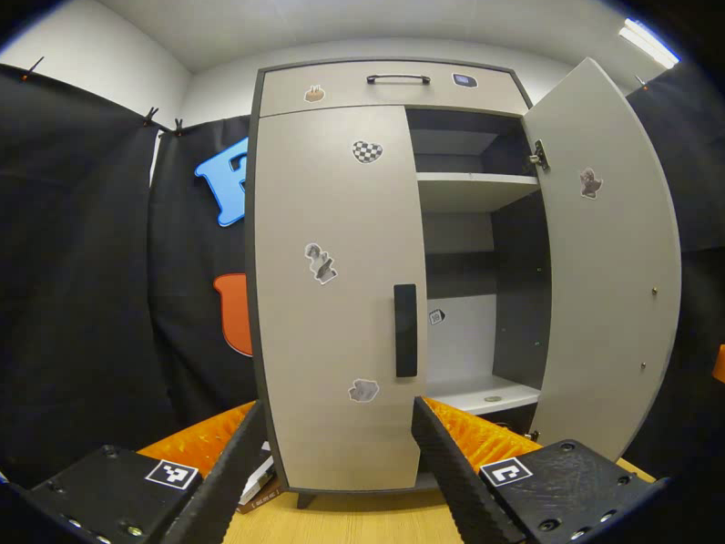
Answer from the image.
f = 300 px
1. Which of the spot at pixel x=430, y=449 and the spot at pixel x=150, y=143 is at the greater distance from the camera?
The spot at pixel x=150, y=143
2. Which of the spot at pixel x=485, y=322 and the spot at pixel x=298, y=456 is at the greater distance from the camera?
The spot at pixel x=485, y=322
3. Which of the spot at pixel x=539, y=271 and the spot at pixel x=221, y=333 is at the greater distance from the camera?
The spot at pixel x=221, y=333
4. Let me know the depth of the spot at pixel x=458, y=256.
27.1 inches
